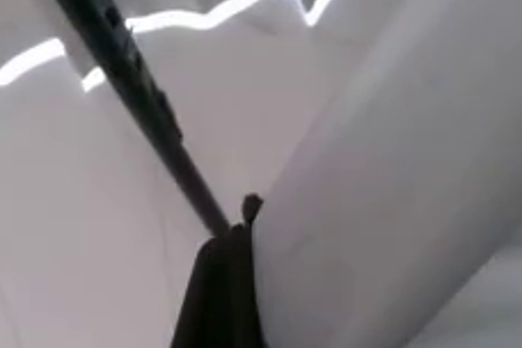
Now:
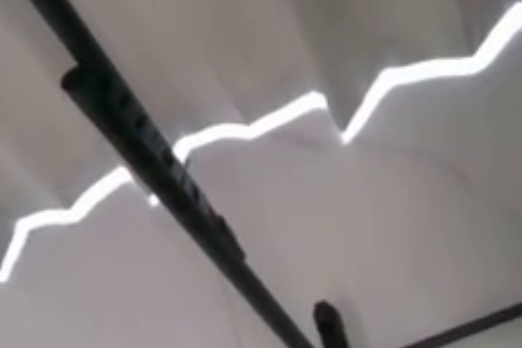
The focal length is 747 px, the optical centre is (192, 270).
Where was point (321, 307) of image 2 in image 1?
[251, 201]
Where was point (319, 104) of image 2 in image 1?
out of view
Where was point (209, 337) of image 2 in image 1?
[132, 217]
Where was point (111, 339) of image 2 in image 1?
[29, 208]
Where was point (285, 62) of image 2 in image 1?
out of view
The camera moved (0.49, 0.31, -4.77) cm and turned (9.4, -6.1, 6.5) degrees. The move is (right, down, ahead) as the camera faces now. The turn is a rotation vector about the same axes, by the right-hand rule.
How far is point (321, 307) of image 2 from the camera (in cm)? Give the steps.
In image 1: (251, 201)
Lens distortion: small
With the camera's turn undone = (251, 201) rotated by (-9.4, 6.1, -6.5) degrees = (330, 313)
Parallax in x = 330 - 321 = 9 px, too small to triangulate
Estimated depth ~ 123.0 cm
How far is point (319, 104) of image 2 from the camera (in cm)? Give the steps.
In image 1: out of view, so can't triangulate
Estimated depth ~ 146.8 cm
